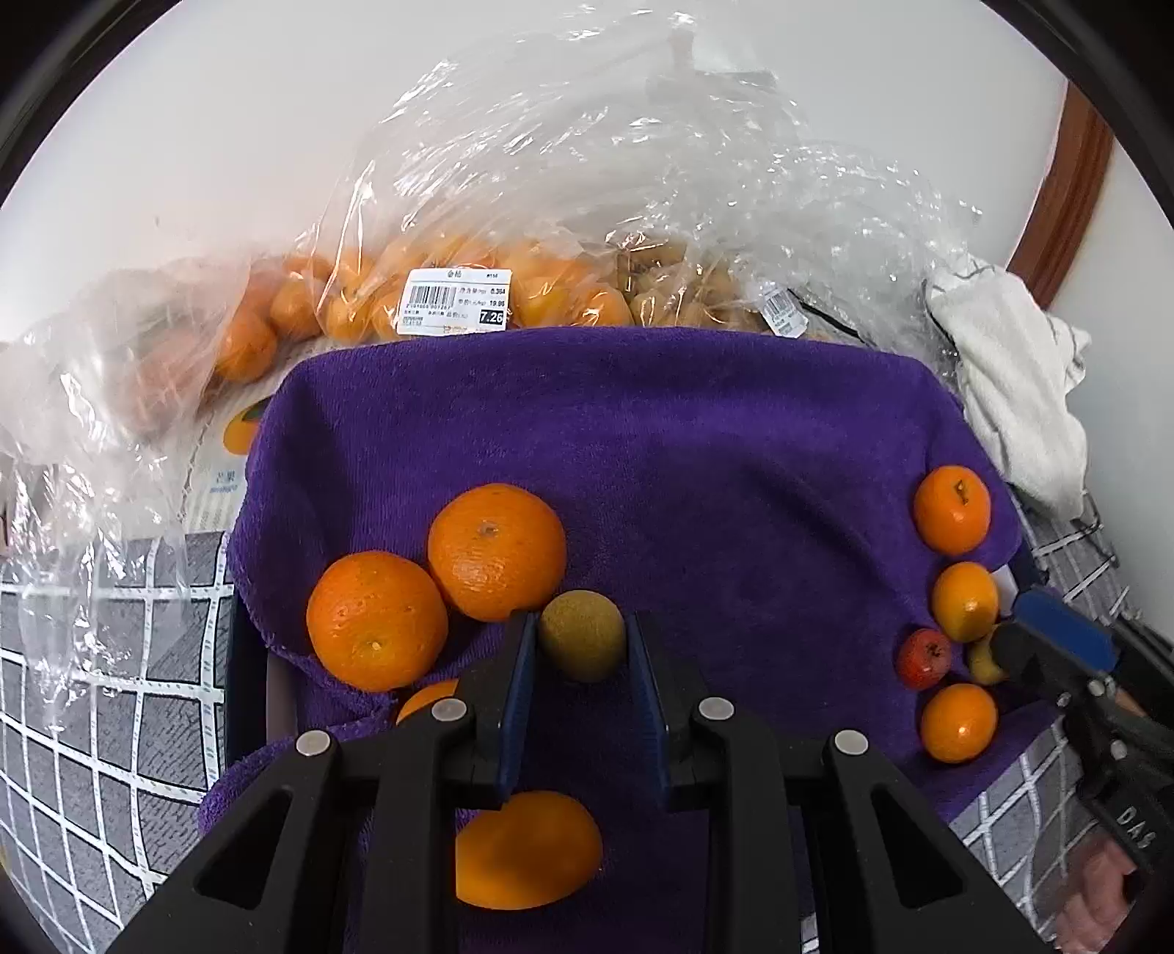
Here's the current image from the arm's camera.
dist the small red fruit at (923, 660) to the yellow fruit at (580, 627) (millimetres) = 129
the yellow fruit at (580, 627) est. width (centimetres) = 2.6
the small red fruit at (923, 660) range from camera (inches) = 4.9
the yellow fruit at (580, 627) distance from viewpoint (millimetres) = 117
